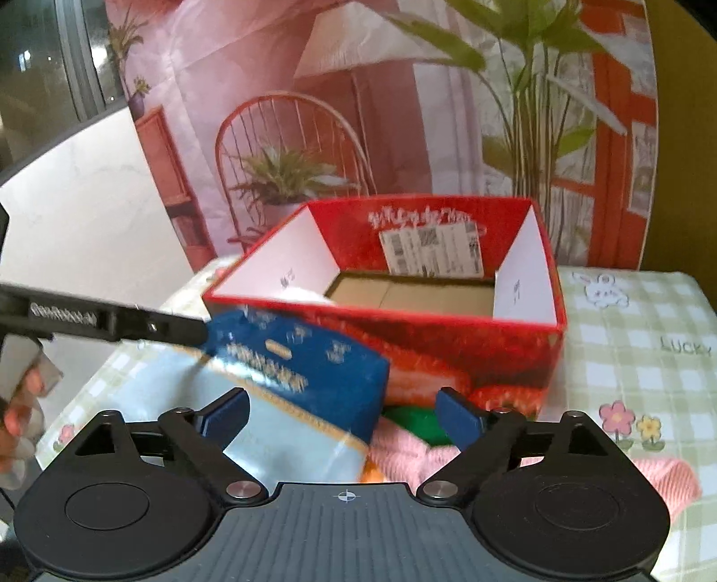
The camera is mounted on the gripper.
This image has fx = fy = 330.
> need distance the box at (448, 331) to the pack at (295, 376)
10.0 cm
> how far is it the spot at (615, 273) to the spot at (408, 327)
41.5 cm
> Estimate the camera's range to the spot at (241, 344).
21.2 cm
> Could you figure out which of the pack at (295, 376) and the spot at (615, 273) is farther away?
the spot at (615, 273)
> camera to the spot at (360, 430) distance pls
18.3 cm
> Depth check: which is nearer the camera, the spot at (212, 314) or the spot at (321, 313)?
the spot at (321, 313)
